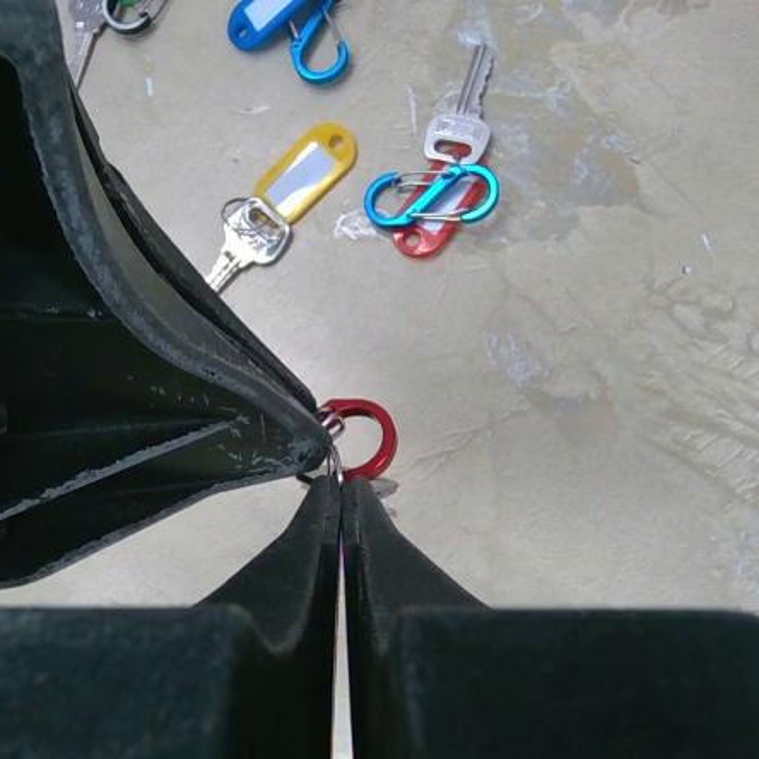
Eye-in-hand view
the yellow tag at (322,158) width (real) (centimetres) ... 2.3
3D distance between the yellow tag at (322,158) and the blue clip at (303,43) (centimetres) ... 5.0
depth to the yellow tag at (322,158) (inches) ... 10.6
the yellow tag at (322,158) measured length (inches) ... 1.7
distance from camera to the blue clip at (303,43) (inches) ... 10.7
